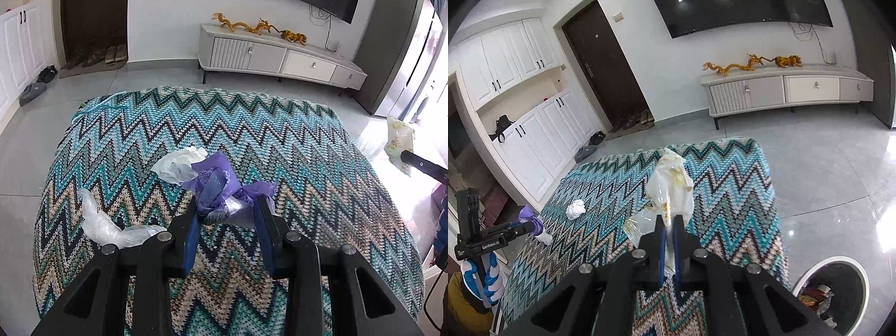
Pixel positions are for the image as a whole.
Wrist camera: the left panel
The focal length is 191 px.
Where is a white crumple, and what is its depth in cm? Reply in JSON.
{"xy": [178, 162], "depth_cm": 22.1}
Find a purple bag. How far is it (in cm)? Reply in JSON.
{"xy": [221, 184], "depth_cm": 11.1}
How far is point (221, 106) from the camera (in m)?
0.357
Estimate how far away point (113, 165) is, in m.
0.226
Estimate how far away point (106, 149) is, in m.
0.241
